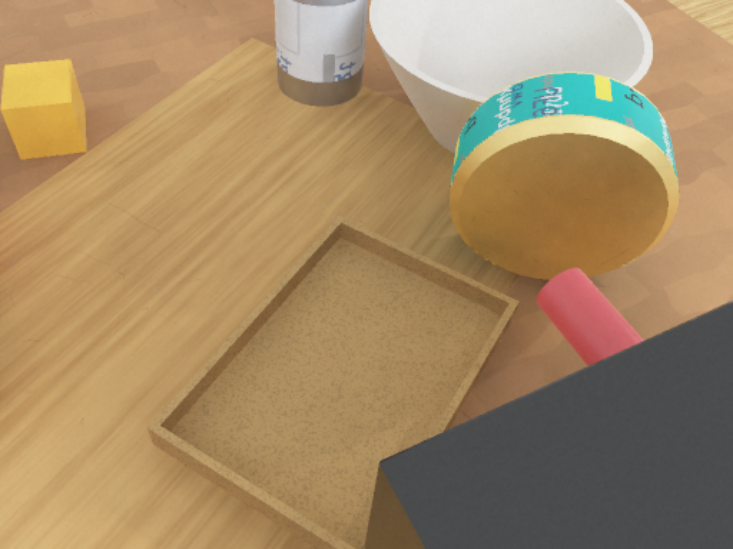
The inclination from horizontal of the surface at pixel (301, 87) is 90 deg.
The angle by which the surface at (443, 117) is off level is 59 deg.
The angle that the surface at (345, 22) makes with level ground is 90 deg.
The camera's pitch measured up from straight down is 40 deg.
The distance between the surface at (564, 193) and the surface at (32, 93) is 9.3 inches.
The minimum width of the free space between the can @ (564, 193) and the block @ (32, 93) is 6.8 inches.
